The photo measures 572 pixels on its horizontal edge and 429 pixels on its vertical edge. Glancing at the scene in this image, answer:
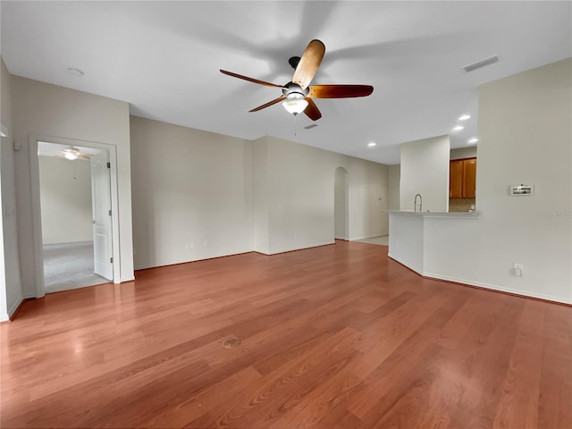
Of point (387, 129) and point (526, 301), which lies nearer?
point (526, 301)

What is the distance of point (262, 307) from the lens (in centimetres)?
275

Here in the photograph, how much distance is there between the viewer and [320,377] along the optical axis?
5.36 ft

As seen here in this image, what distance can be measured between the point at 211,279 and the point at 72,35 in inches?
132

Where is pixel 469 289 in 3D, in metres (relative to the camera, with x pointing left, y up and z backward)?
(-2.62, -1.07, -3.30)

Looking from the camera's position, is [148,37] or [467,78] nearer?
[148,37]

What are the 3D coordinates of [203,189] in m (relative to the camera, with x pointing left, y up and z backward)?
(1.86, 0.55, -5.19)

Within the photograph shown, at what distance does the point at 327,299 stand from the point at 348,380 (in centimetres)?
138

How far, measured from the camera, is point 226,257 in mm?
5465

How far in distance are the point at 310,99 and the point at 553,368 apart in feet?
10.3

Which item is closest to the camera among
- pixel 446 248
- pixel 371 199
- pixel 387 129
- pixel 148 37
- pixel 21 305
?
pixel 148 37

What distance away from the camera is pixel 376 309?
8.79 ft

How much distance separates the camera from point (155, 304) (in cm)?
287

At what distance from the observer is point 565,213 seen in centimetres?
274

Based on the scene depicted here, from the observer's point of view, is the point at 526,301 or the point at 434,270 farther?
the point at 434,270

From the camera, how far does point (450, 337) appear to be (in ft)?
6.93

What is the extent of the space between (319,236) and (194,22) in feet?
18.8

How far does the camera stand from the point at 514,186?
9.97ft

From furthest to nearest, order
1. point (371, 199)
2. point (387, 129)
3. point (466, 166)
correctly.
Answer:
point (371, 199) > point (466, 166) > point (387, 129)

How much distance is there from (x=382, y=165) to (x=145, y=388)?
9.55 meters

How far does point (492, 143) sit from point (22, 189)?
6261 mm

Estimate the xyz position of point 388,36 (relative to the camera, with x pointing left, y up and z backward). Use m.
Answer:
(-0.99, 1.72, -2.23)

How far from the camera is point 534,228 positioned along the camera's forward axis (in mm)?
2924
